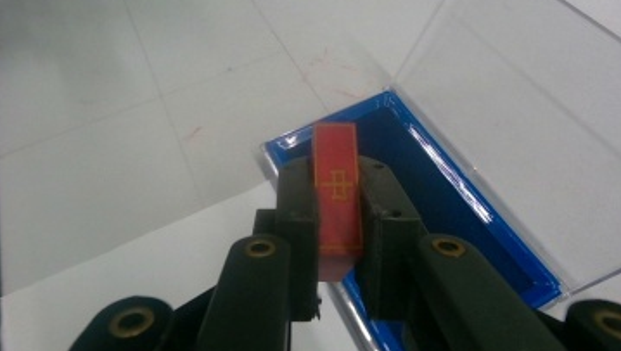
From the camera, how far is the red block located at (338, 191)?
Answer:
9.2 cm.
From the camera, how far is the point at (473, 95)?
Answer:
24.1 cm.
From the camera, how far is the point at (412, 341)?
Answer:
7.4 cm.
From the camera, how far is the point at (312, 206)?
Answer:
8.2 cm.
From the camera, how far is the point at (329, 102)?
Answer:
24.0 cm.
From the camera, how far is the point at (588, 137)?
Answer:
22.4 cm.
